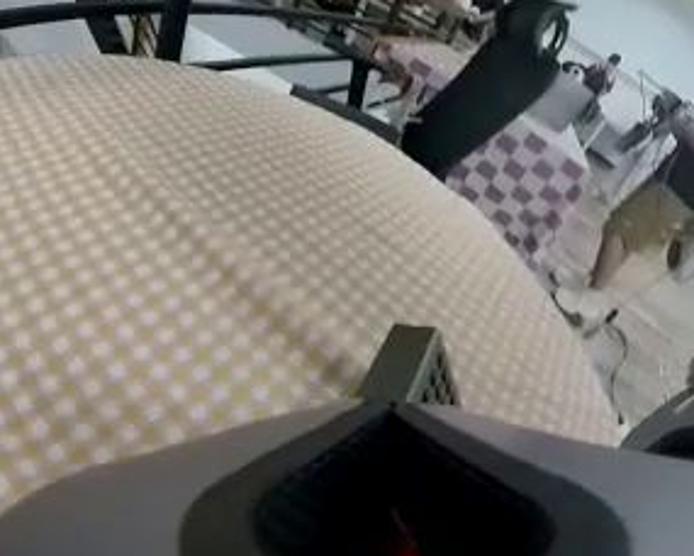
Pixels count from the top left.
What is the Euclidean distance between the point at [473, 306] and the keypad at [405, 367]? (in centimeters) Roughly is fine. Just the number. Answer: 28
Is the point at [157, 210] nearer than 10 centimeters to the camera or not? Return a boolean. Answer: false
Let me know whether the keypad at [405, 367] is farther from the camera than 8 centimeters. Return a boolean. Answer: true
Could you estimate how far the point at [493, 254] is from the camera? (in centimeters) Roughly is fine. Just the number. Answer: 53
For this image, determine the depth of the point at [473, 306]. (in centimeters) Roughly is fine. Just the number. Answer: 44
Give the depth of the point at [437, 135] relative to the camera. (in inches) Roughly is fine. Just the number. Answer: 39
